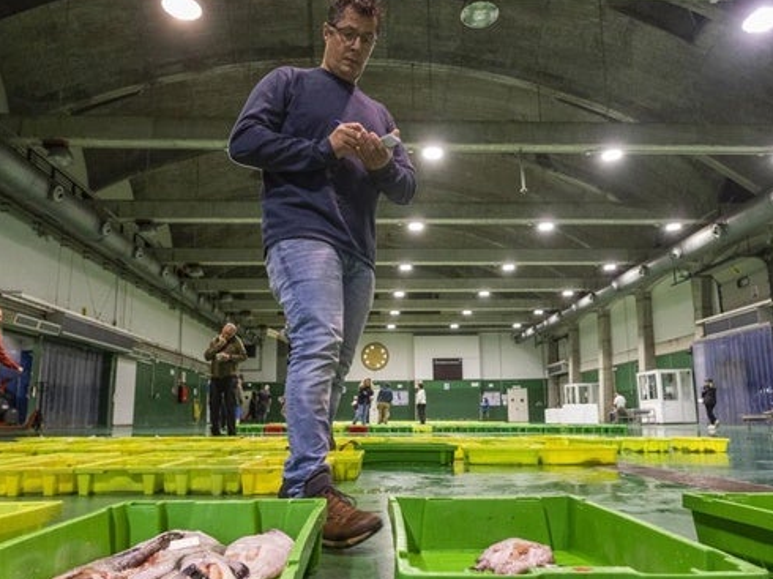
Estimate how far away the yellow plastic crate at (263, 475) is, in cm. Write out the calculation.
Edges: (239, 477), (282, 477)
Actual size ≈ 19.8 cm
Apparent size = 282 − 239 = 43 px
Focal length ≈ 540 px
Depth = focal length × actual size ÷ apparent size = 540 × 19.8 ÷ 43 = 248.7 cm
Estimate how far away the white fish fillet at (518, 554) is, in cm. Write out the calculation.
Edges: (475, 560), (555, 559)
Actual size ≈ 17.7 cm
Apparent size = √((555 − 475)² + (560 − 559)²) = 80 px
Depth = focal length × actual size ÷ apparent size = 540 × 17.7 ÷ 80 = 119.5 cm
